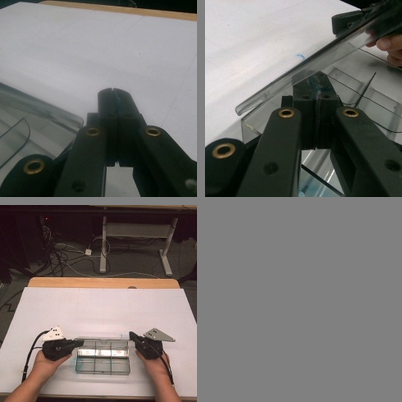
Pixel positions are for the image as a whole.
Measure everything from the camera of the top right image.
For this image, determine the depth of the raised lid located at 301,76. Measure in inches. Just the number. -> 4.2
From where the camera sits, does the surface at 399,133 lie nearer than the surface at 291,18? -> yes
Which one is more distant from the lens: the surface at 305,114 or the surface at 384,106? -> surface at 384,106
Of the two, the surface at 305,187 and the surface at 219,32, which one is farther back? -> surface at 219,32
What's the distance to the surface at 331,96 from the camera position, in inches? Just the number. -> 3.5
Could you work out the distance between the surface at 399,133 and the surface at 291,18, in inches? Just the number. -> 11.1
